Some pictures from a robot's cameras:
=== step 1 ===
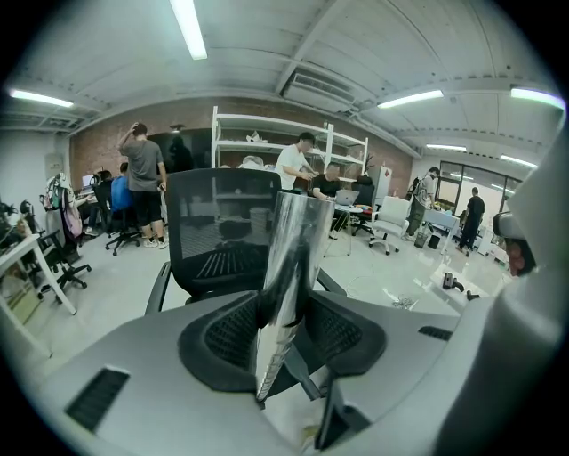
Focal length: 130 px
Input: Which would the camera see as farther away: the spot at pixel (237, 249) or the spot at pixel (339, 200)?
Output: the spot at pixel (339, 200)
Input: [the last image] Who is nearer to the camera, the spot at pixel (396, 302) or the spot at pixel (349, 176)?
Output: the spot at pixel (396, 302)
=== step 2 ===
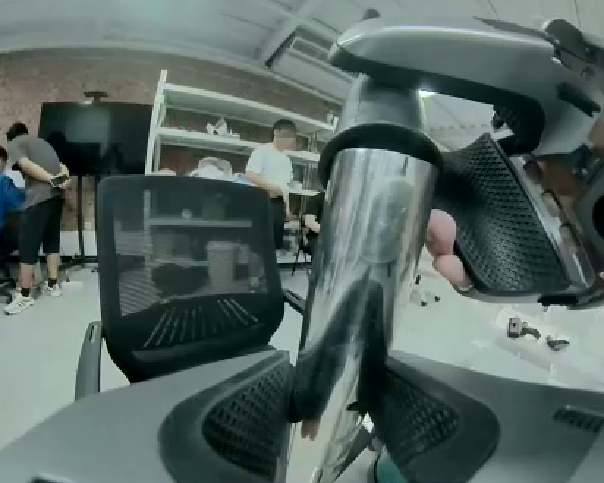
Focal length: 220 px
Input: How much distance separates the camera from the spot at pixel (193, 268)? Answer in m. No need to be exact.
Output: 0.6 meters
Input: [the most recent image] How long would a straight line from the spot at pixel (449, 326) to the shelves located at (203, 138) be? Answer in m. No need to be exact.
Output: 3.0 meters
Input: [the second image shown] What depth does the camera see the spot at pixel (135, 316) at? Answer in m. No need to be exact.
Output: 0.5 meters
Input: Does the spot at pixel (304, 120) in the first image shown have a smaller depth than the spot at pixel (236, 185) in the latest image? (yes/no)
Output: no
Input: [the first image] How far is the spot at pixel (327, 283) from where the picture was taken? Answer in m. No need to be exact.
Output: 0.4 meters
